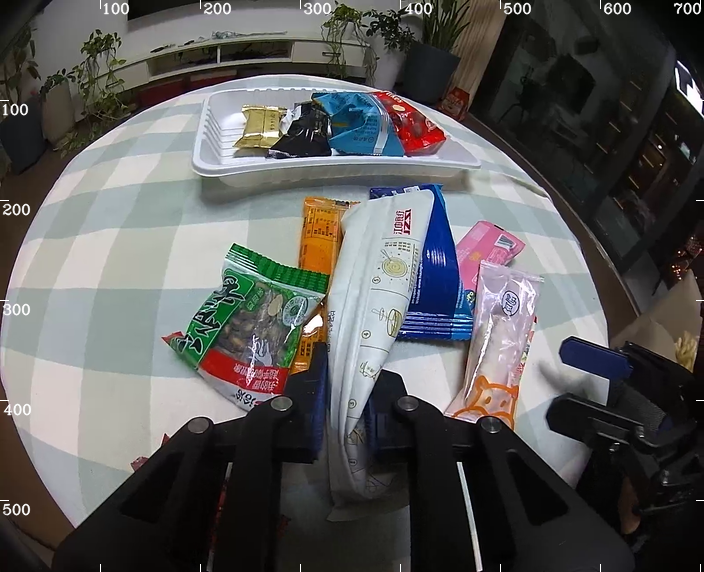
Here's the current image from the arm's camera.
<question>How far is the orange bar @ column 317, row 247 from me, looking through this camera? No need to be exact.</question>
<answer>17 cm.</answer>
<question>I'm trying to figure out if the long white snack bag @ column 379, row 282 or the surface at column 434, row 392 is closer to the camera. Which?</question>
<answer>The long white snack bag @ column 379, row 282.</answer>
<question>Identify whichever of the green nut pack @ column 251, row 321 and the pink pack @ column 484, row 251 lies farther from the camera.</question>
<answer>The pink pack.</answer>
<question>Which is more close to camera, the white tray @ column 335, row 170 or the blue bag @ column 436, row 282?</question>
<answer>The blue bag.</answer>
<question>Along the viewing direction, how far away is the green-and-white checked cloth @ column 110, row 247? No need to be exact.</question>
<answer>14 cm.</answer>
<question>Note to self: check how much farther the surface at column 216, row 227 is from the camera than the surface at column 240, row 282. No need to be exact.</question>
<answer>3 cm.</answer>
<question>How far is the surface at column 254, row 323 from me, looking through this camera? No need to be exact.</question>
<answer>12 cm.</answer>
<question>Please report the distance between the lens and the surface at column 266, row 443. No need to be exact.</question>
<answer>6 cm.</answer>
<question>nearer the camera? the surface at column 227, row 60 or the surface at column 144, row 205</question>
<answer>The surface at column 144, row 205.</answer>
